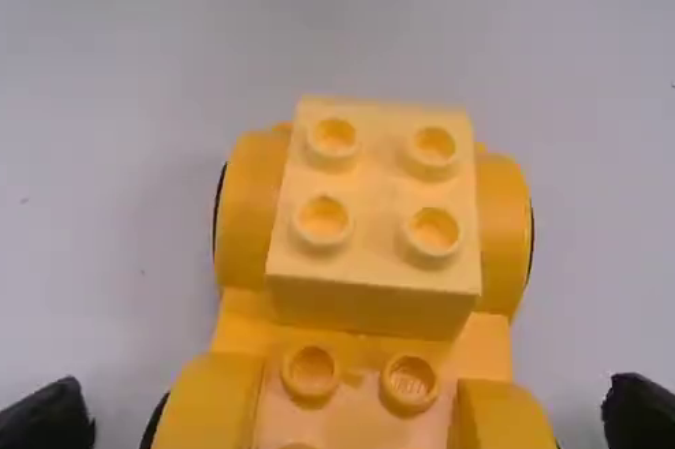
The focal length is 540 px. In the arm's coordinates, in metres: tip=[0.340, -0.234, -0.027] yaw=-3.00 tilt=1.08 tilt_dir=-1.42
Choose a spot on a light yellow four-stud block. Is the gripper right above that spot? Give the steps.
Light yellow four-stud block: pixel (376, 209)
Spot straight below the gripper: (349, 405)
Error right in the image: about 0.006 m
Error up in the image: about 0.024 m
Image right, in the arm's axes = (cos(yaw), sin(yaw)) = (cos(-3.00), sin(-3.00)) = (-0.990, -0.141)
Image up, in the arm's axes = (-sin(yaw), cos(yaw)) = (0.141, -0.990)
Move = error right * image right + error up * image up = 0.006 * (-0.990, -0.141) + 0.024 * (0.141, -0.990) = (-0.003, -0.025) m
New position = tip + move = (0.340, -0.234) + (-0.003, -0.025) = (0.337, -0.259) m
Distance to move = sqrt((-0.003)^2 + (-0.025)^2) = 0.025 m
Lined up (within 0.02 m)? 0.025 >= 0.02, so no
